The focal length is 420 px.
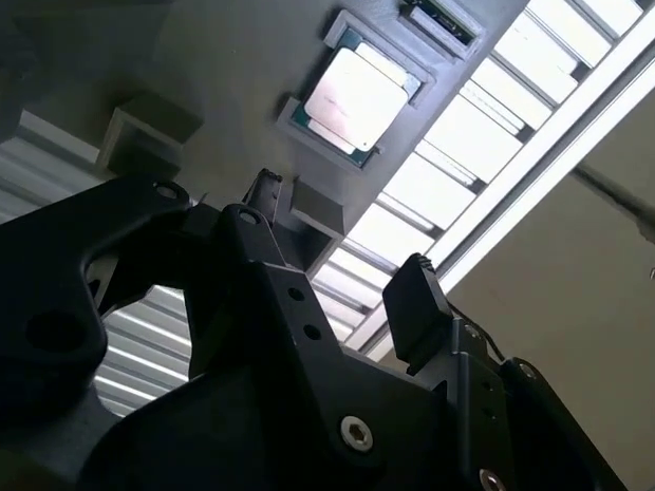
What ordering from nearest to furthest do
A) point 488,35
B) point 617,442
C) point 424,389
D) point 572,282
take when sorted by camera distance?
1. point 424,389
2. point 488,35
3. point 572,282
4. point 617,442

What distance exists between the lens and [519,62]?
8.74 inches

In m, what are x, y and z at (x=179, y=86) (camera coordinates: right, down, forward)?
(-0.078, -0.084, 0.220)

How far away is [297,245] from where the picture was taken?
0.257 metres

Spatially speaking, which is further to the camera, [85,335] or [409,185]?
[409,185]

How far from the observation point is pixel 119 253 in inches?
3.31

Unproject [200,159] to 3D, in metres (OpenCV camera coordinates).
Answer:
(-0.074, -0.050, 0.242)

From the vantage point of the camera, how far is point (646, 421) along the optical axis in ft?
5.685

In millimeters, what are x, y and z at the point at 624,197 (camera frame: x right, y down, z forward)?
(320, -51, 444)

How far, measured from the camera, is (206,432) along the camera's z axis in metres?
0.061

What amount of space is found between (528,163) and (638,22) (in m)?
0.084

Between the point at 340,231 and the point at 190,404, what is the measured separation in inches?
6.65

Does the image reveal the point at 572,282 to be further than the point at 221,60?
Yes

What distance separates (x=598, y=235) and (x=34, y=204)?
1386 mm

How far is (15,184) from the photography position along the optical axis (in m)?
0.254

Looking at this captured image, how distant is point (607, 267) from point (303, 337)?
1.502 metres

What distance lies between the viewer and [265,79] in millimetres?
219

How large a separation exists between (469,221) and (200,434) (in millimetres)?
244

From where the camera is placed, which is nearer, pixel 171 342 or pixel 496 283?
pixel 171 342

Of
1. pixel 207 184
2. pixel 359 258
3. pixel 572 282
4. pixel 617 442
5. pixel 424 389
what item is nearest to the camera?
pixel 424 389

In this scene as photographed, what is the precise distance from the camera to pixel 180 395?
0.066m

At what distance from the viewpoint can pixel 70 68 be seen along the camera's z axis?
21.5 cm

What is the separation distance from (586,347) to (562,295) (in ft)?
0.959
